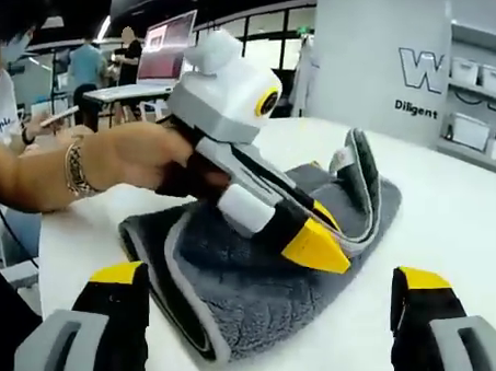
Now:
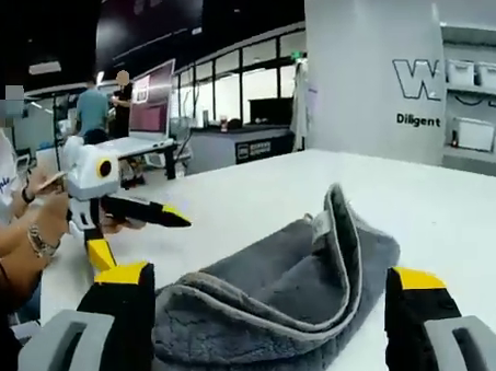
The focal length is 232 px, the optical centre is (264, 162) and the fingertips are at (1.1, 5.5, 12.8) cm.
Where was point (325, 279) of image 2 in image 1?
[347, 203]
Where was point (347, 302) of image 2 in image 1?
[371, 225]
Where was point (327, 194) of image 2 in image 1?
[350, 132]
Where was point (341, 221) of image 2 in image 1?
[361, 157]
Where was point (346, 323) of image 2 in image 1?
[368, 243]
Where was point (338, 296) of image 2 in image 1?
[361, 218]
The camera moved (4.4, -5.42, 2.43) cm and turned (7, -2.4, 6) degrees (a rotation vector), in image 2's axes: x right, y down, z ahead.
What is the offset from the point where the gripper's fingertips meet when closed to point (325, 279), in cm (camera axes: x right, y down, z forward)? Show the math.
Same point in image 1: (347, 203)
Lens distortion: too large to triangulate
Estimated depth: about 20.4 cm
Right of the camera: about 6.1 cm
Down from the camera: about 11.7 cm
From the fingertips = (right, down, depth) - fingertips = (6.1, 11.7, 20.4) - (1.1, 5.5, 12.8) = (5.0, 6.2, 7.6) cm
Would closing now pinch that exact spot? no
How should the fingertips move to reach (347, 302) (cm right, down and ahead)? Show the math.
Same point in image 1: (371, 225)
Lens distortion: too large to triangulate
Estimated depth: about 16.4 cm
Right of the camera: about 7.2 cm
Down from the camera: about 12.1 cm
From the fingertips = (right, down, depth) - fingertips = (7.2, 12.1, 16.4) - (1.1, 5.5, 12.8) = (6.1, 6.6, 3.6) cm
Would closing now pinch that exact spot? no
